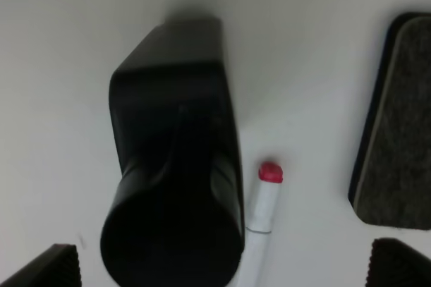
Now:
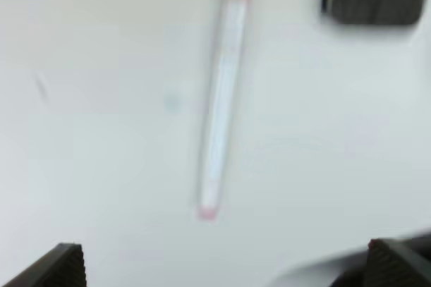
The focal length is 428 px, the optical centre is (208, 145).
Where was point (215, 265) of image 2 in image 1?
out of view
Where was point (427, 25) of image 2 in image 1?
out of view
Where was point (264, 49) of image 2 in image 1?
[290, 217]
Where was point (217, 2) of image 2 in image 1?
[248, 177]
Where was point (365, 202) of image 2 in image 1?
out of view
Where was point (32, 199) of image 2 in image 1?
out of view
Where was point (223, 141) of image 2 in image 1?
out of view
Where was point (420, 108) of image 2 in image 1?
out of view
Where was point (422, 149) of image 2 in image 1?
out of view
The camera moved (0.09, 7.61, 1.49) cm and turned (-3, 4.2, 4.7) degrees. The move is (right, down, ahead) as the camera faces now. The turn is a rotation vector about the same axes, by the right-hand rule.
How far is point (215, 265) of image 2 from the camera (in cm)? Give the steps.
Match in image 1: out of view, so can't triangulate
Depth by eye ≈ 30.4 cm
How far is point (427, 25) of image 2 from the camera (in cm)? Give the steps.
Match in image 1: out of view, so can't triangulate
Depth by eye ≈ 23.1 cm
